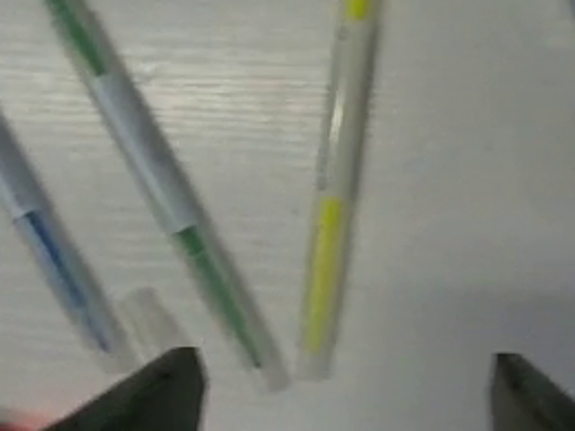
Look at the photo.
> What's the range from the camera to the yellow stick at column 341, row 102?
Close to 0.239 metres.
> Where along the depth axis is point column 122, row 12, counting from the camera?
That's 0.253 metres.
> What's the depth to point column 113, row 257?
I'd estimate 0.261 metres.
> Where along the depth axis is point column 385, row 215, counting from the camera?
Maybe 0.242 metres.
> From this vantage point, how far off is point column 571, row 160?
I'd estimate 0.229 metres.
